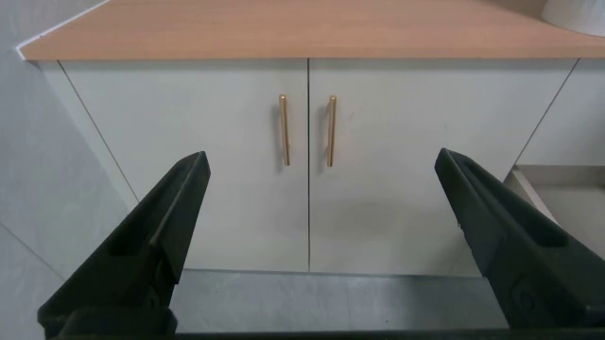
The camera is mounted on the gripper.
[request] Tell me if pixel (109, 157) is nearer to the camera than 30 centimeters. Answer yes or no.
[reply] no
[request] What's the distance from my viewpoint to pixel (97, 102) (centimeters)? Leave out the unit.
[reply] 56.6
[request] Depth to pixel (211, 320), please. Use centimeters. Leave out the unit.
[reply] 101.4
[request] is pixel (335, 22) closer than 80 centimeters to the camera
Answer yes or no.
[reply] yes
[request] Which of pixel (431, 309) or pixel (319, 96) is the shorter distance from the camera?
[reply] pixel (319, 96)
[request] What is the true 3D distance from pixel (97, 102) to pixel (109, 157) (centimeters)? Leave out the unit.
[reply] 14.1
